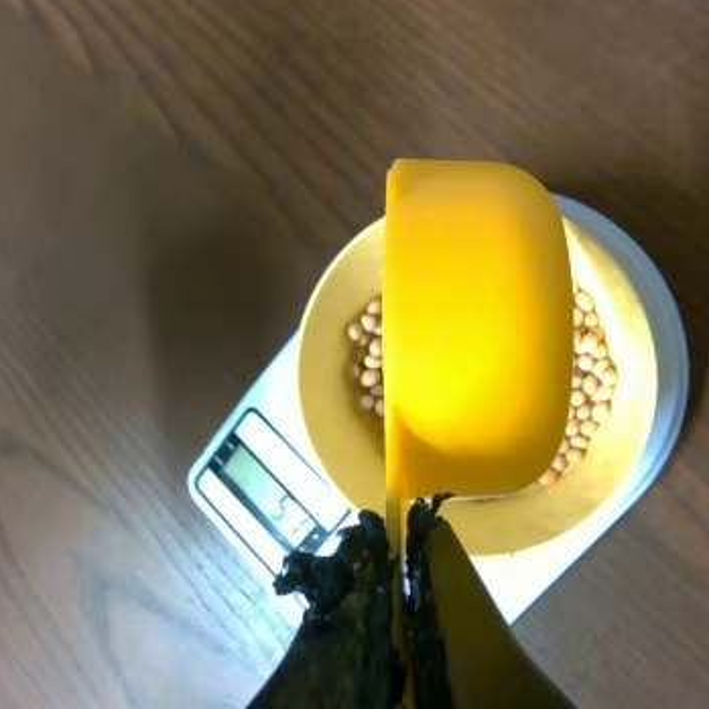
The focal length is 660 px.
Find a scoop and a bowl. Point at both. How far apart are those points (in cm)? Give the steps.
Scoop: pixel (478, 269), depth ≈ 10.2 cm
Bowl: pixel (504, 525), depth ≈ 22.4 cm
Difference across the image ≈ 7.9 cm
Depth difference = 22.4 - 10.2 = 12.2 cm
Total distance = √(difference across the image² + depth difference²) = √(7.9² + 12.2²) = 14.5 cm
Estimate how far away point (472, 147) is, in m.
0.299
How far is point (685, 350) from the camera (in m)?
0.252
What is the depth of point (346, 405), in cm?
24.7
